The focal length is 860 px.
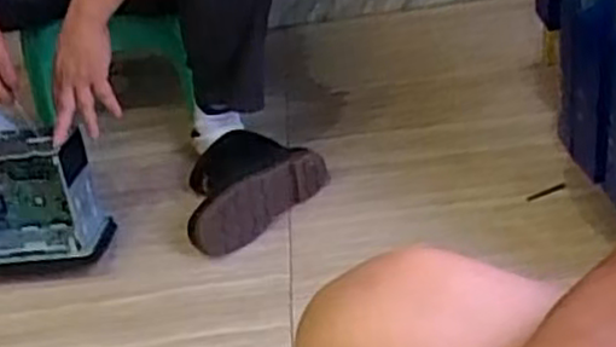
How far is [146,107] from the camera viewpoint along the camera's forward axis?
139.8 cm

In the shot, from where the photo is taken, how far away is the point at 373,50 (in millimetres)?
1484

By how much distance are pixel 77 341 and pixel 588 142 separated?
656 mm

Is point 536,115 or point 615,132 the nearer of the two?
point 615,132

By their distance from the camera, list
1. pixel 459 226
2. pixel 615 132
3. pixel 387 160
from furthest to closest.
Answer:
pixel 387 160 > pixel 459 226 > pixel 615 132

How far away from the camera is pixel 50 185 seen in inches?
45.81

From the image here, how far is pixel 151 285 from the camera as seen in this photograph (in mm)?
1111

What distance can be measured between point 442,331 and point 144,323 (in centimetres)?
75.2

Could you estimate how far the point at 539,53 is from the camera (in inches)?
56.93

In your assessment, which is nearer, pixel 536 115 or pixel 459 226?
pixel 459 226

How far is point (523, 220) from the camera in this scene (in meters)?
1.139

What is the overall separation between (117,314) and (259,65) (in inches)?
19.99

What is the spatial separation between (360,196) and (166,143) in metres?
0.322

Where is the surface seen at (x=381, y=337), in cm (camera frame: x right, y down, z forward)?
(3.2, 7.2, 37.2)

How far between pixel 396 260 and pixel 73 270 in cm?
81.4

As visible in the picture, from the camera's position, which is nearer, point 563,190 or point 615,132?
point 615,132

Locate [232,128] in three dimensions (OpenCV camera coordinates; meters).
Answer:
(-0.108, -0.064, 1.231)

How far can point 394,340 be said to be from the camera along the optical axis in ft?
1.217

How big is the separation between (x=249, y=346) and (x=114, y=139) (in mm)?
463

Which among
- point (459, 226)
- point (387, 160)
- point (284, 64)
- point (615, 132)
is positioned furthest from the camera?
point (284, 64)

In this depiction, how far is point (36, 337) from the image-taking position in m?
1.063

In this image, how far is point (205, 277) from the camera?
111.8 centimetres

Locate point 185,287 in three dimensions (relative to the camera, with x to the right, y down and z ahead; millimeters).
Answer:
(-160, 148, 1109)
